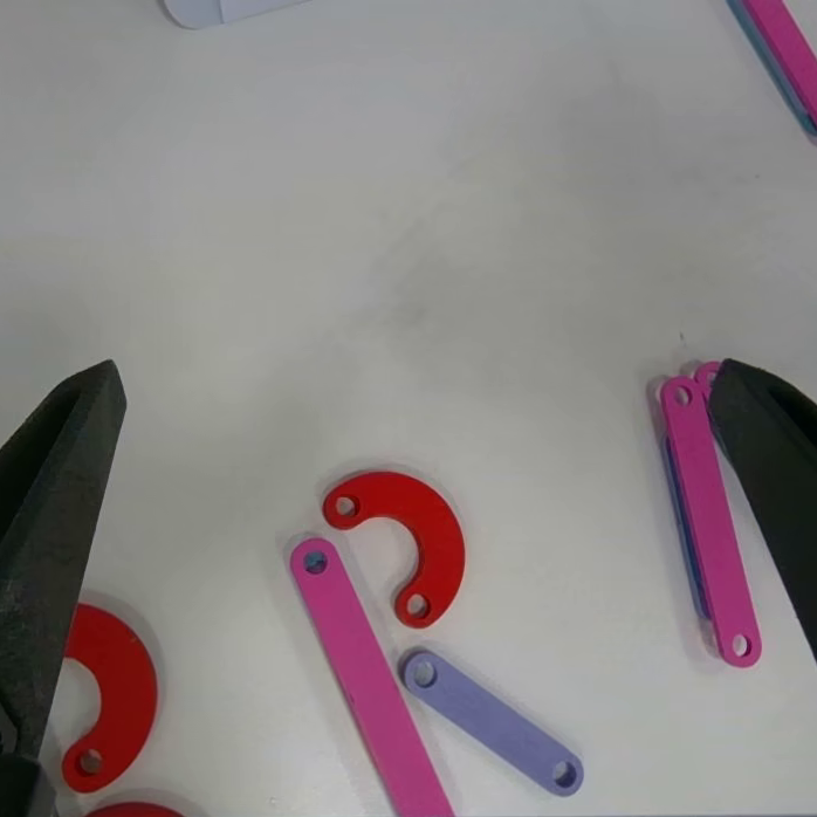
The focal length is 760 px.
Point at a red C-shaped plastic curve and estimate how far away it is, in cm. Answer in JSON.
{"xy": [105, 647], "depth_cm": 28.3}
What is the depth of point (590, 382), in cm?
35.1
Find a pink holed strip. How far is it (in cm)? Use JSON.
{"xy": [688, 390], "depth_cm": 34.7}
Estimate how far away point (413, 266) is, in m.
0.35
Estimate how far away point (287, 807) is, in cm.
29.0
